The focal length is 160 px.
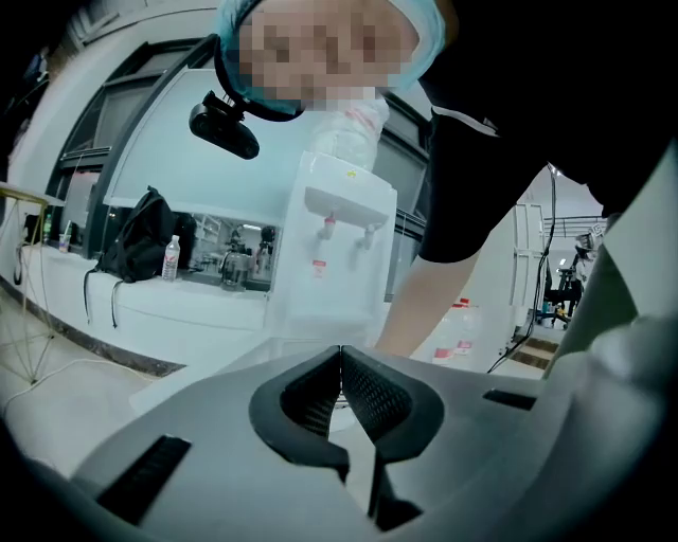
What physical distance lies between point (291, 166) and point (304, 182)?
2.700 ft

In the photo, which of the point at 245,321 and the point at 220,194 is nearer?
the point at 245,321

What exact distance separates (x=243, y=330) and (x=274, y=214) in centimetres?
72.1

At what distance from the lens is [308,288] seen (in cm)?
40.6

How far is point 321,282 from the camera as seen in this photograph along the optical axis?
421 mm

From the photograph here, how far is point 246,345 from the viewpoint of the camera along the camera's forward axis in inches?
10.83

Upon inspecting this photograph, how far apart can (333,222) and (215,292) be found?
0.642 meters

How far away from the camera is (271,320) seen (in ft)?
1.165

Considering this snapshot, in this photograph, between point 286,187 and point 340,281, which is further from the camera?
point 286,187

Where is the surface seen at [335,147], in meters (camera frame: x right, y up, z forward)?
(-0.012, 0.395, 0.440)

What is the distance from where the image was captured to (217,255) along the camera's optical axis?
2.871 feet

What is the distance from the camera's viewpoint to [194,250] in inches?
31.49

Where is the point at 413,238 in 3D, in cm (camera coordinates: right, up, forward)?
(77.1, 32.4, 154.6)

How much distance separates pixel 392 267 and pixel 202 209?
5.072ft

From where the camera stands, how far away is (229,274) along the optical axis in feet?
2.263

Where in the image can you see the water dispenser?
[337, 265]

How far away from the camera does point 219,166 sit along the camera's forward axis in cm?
76.1

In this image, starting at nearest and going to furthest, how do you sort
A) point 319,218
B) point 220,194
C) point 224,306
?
point 319,218, point 224,306, point 220,194
